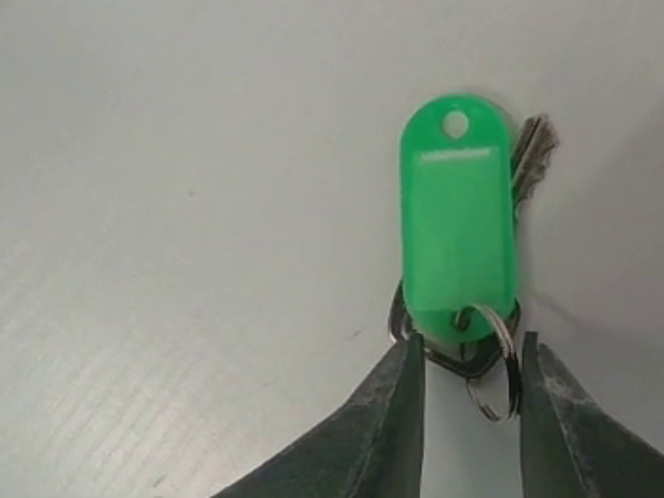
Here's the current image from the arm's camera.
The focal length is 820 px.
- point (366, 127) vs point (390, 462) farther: point (366, 127)
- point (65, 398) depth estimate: 0.182 meters
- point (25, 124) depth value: 0.192 meters
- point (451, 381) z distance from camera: 0.160 meters
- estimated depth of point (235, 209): 0.177 meters
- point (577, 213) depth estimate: 0.157 meters
